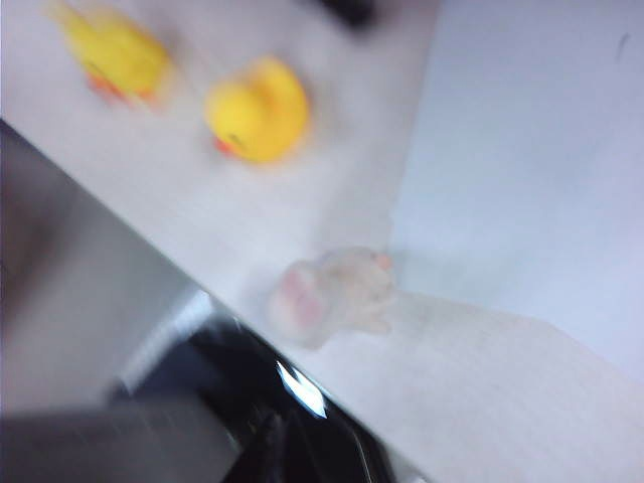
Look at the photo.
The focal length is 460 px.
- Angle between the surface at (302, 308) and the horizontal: 22 degrees
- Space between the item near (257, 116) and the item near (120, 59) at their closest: 5cm
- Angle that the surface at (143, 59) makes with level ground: 85 degrees
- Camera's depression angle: 72 degrees
